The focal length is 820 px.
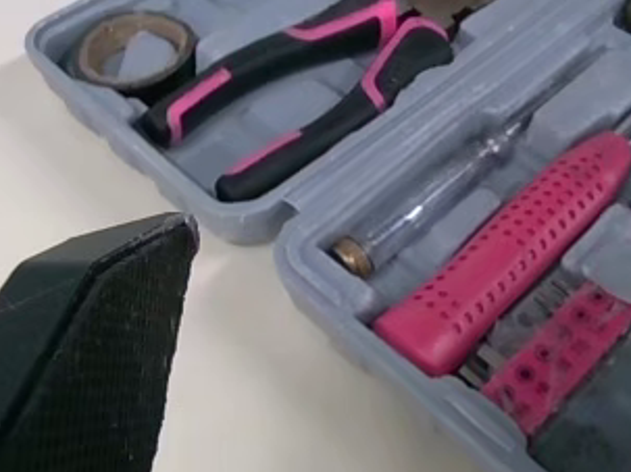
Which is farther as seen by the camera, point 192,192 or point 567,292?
point 192,192

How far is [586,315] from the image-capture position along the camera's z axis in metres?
0.212

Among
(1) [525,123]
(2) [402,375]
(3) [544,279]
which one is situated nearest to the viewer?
(2) [402,375]

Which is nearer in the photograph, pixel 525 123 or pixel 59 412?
pixel 59 412

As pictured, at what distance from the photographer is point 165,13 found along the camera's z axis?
1.000 ft

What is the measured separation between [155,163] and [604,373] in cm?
14.3

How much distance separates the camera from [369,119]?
0.266 meters

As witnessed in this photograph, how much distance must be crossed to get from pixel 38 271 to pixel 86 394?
0.013m

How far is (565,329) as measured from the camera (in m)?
0.210

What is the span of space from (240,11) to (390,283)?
0.436ft

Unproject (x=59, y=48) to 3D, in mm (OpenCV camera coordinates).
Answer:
(-89, -66, 292)

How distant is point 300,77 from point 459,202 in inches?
2.87

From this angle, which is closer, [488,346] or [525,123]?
[488,346]

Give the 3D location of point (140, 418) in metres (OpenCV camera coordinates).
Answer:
(-0.017, 0.018, 0.086)

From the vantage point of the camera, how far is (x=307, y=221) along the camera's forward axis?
0.771 ft

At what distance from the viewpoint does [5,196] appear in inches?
10.54

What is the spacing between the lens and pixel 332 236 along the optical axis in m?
0.236

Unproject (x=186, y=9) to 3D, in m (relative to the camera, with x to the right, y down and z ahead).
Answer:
(-0.048, -0.086, 0.310)

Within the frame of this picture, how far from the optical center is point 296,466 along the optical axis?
211mm

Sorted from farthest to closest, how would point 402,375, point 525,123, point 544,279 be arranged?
point 525,123
point 544,279
point 402,375

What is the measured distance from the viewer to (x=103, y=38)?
297mm

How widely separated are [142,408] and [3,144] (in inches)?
8.60

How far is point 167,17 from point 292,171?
91mm
